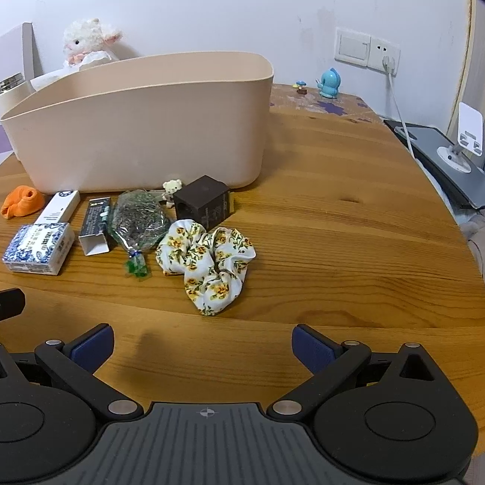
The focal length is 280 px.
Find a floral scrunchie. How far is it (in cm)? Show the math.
Location: (186, 250)
Edges: (184, 279), (236, 230)
Size in the image = sqrt((236 - 184)**2 + (279 - 230)**2) = 71 px
True size ~ 5.1 cm
Depth = focal length * true size / size in the image = 280 * 5.1 / 71 = 20.1 cm
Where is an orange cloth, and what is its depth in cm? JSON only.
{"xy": [25, 199], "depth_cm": 26.7}
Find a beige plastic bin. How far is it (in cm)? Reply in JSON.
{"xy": [141, 122], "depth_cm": 20.9}
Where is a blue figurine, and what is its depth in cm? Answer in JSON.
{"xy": [329, 81], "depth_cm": 46.9}
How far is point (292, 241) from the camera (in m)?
0.232
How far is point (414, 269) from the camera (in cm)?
20.4
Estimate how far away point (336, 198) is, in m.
0.268
